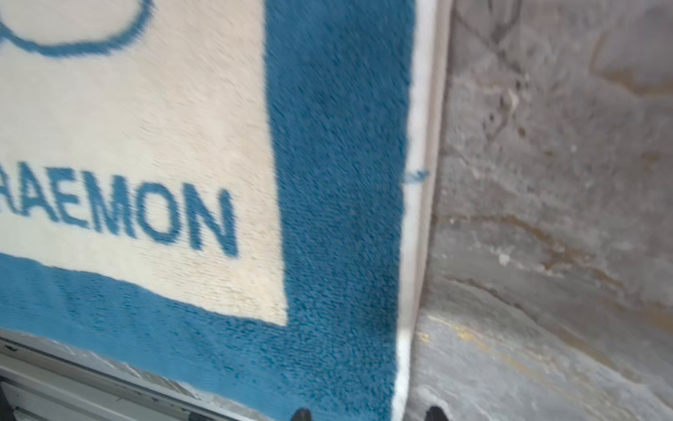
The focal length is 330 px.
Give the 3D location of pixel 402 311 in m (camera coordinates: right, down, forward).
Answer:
(0.024, 0.035, 0.118)

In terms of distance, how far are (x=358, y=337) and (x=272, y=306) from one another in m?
0.037

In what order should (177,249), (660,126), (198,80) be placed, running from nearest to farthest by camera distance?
(660,126)
(198,80)
(177,249)

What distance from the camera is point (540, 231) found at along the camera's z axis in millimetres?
98

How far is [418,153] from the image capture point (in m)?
0.103

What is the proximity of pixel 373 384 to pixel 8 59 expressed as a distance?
0.626ft

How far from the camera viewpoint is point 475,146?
0.100 m

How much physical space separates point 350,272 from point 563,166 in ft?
0.244

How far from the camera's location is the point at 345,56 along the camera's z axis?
0.100m

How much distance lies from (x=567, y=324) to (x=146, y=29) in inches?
6.50

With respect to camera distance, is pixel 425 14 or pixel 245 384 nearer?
pixel 425 14

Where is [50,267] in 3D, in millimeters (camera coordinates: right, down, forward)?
(-144, 28, 183)

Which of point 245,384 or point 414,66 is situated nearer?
point 414,66

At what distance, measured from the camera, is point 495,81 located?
0.093 meters

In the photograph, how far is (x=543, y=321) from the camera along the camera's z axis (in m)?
0.104

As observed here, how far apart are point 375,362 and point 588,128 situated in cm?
10.2

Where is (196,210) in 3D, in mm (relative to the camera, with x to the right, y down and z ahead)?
(-52, 1, 132)

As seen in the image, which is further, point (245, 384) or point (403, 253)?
point (245, 384)

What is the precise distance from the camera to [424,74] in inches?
3.81

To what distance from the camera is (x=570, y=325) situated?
10.1 cm

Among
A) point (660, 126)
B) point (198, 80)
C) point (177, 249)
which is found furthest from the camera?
point (177, 249)

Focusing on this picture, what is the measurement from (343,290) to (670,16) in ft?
0.376

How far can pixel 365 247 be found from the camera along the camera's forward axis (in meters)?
0.115
